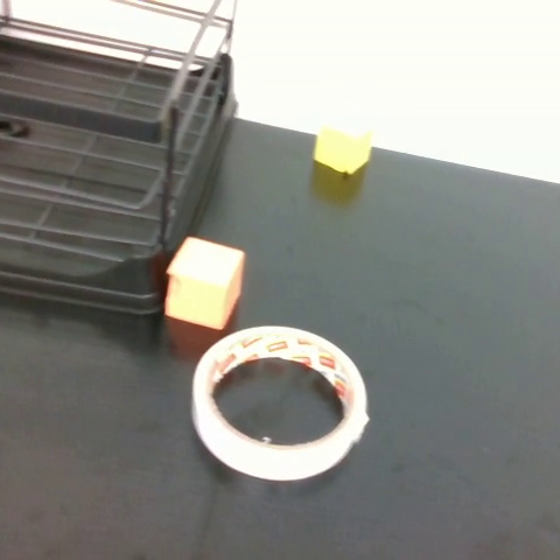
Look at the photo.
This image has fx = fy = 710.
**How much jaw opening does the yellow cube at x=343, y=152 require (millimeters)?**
approximately 34mm

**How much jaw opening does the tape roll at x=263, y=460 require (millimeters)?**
approximately 94mm

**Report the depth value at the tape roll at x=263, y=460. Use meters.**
approximately 0.370m

